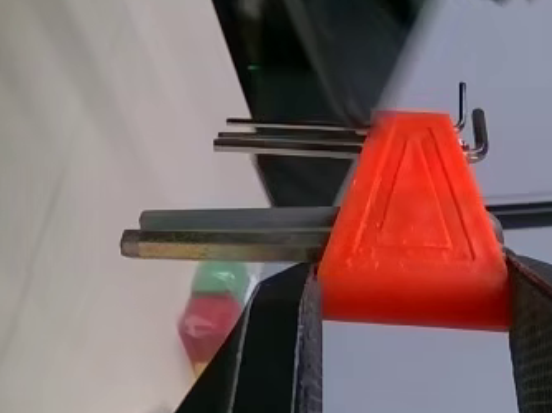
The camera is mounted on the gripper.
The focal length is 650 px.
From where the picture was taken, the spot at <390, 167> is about 110 millimetres away.
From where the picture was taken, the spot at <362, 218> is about 101 millimetres away.
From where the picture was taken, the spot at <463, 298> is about 89 millimetres away.
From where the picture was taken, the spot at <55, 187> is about 308 millimetres away.
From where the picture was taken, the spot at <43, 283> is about 293 millimetres away.
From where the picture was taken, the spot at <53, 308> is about 300 millimetres away.
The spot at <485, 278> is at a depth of 90 millimetres.
